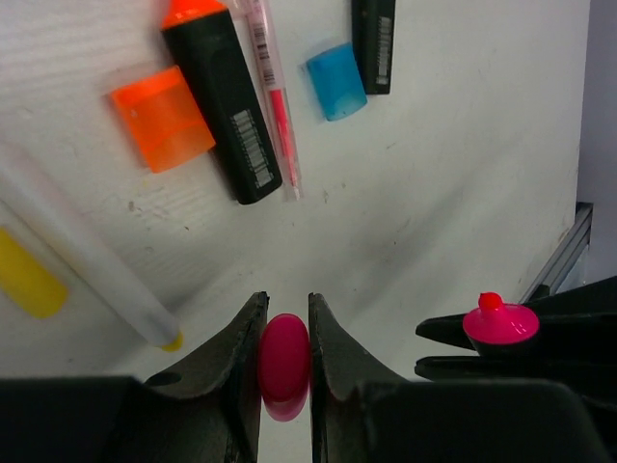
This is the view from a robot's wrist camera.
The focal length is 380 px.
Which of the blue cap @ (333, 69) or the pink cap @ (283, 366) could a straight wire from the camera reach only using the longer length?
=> The blue cap
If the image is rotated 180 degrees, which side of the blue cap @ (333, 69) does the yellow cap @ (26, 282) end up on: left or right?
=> Right
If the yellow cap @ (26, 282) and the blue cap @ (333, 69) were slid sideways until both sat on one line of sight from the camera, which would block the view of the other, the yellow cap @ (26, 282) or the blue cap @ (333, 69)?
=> The yellow cap
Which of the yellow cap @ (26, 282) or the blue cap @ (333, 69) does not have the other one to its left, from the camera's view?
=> The yellow cap
